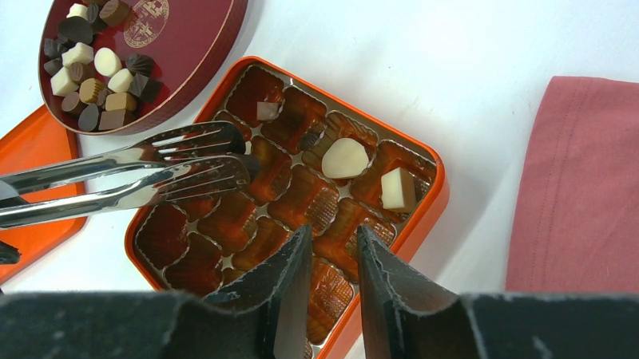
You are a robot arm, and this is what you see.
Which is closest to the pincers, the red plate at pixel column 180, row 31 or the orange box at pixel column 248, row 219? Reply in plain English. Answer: The closer one is the orange box.
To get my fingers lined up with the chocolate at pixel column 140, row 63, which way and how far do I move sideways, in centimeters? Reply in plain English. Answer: Something like 21.3 cm to the left.
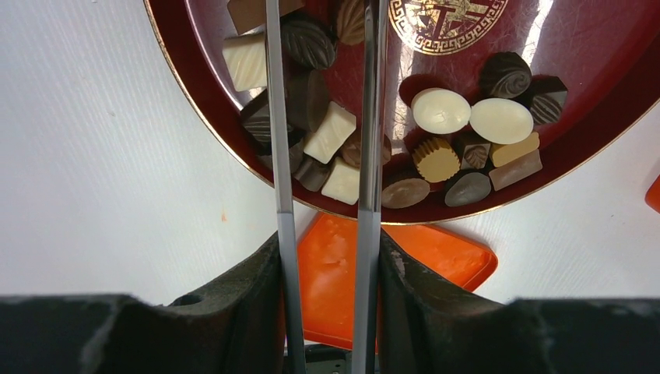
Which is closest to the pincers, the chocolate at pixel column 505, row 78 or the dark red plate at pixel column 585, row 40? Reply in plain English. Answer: The closer one is the chocolate.
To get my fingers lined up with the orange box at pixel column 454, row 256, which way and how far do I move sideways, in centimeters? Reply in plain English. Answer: Something like 11.2 cm to the right.
